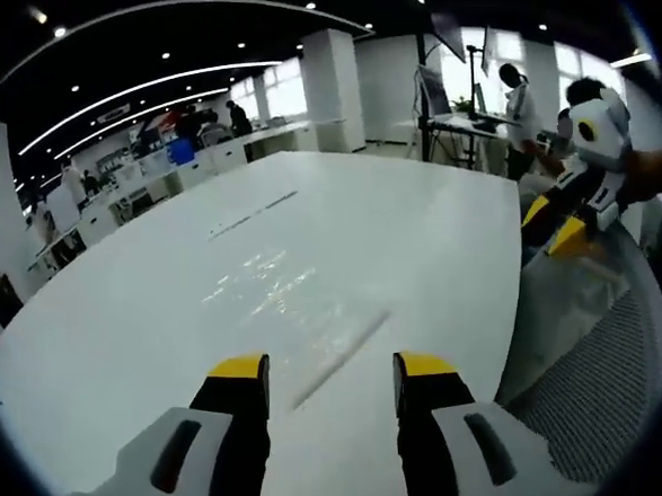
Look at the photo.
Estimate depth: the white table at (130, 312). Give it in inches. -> It's 12.3 inches away.
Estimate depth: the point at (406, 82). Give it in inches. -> It's 149.1 inches away.
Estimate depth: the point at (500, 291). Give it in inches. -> It's 10.6 inches away.
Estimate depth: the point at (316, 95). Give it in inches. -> It's 164.3 inches away.
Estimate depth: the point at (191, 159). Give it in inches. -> It's 79.5 inches away.
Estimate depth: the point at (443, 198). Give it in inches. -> It's 20.8 inches away.
